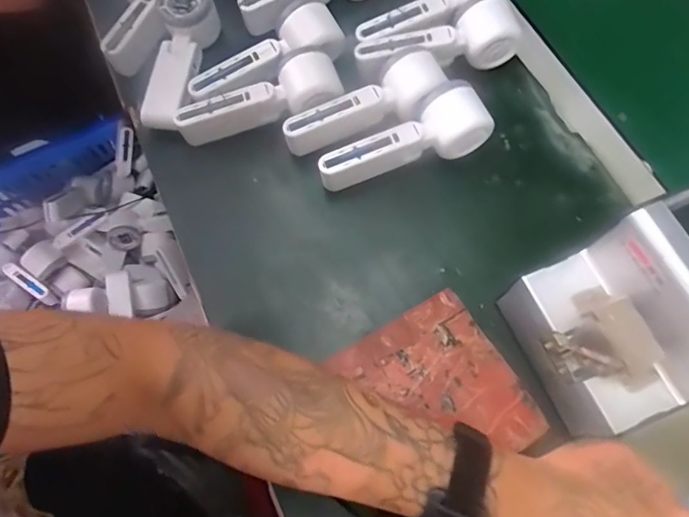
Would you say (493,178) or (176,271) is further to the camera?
(176,271)

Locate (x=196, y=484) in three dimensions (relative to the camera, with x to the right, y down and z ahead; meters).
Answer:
(-0.159, 0.242, 0.537)

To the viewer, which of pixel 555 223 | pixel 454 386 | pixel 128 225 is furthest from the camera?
pixel 128 225

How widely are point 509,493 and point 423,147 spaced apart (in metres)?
0.30

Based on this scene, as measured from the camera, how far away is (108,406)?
27.7 cm

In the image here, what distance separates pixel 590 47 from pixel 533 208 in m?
0.88

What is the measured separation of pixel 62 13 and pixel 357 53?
29.5cm

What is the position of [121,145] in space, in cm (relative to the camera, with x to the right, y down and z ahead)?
(-39.0, -19.8, 85.7)

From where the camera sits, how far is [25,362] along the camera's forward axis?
0.25 m

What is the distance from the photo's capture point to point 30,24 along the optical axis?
518 millimetres

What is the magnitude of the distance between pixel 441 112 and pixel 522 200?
4.55 inches

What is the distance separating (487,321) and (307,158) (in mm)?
235

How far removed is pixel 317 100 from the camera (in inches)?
18.75

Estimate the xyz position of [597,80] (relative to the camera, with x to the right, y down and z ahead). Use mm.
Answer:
(599, -422, 1202)

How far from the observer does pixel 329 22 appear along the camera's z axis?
0.51 m

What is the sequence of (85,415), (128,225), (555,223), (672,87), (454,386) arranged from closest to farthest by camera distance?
1. (85,415)
2. (454,386)
3. (555,223)
4. (128,225)
5. (672,87)

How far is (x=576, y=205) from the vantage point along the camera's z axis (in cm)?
47.7

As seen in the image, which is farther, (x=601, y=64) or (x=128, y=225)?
(x=601, y=64)

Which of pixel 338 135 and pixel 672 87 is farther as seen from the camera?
pixel 672 87

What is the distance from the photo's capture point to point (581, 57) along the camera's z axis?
116.6 cm

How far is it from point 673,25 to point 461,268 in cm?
99.8

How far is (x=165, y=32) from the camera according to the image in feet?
1.63

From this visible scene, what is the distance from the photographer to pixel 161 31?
0.50 meters
